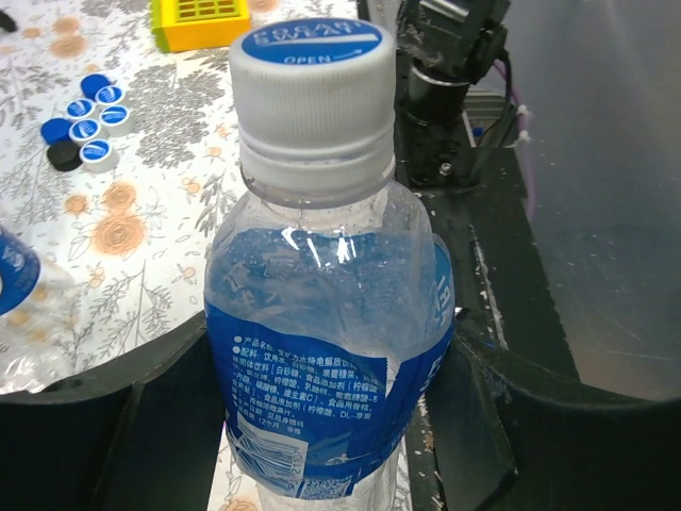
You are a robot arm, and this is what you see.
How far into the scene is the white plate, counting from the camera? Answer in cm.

There isn't a white plate in this view.

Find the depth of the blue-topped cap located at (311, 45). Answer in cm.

6.9cm

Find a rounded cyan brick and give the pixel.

I can't see the rounded cyan brick here.

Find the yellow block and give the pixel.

(202, 25)

